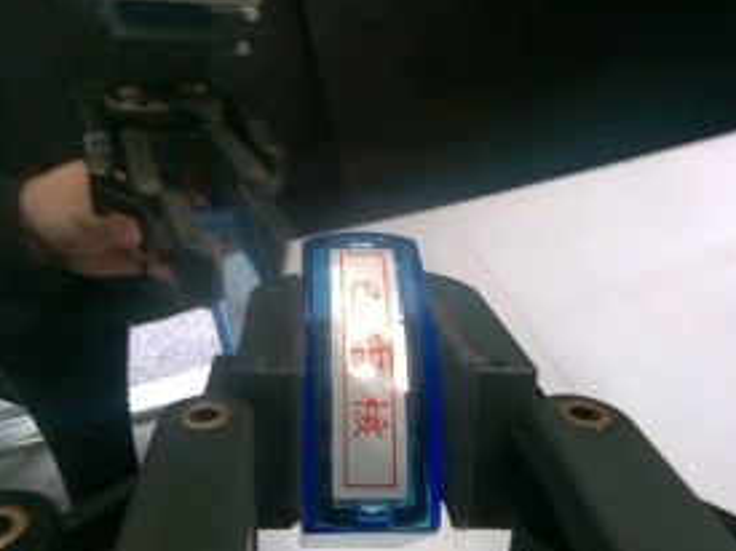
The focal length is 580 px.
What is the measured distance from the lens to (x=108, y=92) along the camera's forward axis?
0.768 feet

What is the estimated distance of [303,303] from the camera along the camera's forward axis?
9.0cm

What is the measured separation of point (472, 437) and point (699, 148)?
1.793 feet

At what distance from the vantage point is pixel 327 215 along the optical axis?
129.8 centimetres

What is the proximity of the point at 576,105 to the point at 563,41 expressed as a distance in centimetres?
13.7

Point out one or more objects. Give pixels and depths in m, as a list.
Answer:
- blue stamp [370, 383]: 0.082 m

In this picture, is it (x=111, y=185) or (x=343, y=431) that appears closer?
(x=343, y=431)

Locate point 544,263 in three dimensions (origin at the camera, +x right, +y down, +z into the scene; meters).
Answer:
(0.126, -0.008, 0.435)

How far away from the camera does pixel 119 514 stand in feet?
0.20

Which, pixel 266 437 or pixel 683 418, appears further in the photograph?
pixel 683 418

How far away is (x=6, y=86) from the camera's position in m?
1.04

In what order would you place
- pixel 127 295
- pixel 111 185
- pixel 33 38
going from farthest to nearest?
pixel 33 38
pixel 127 295
pixel 111 185

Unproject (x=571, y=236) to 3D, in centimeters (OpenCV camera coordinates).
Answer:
(15.1, -2.9, 45.6)

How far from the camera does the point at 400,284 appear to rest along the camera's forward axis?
90 mm

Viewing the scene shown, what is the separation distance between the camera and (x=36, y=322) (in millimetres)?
340

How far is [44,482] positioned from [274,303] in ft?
4.58

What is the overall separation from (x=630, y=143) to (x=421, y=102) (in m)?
0.47

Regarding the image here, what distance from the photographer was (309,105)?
1160mm
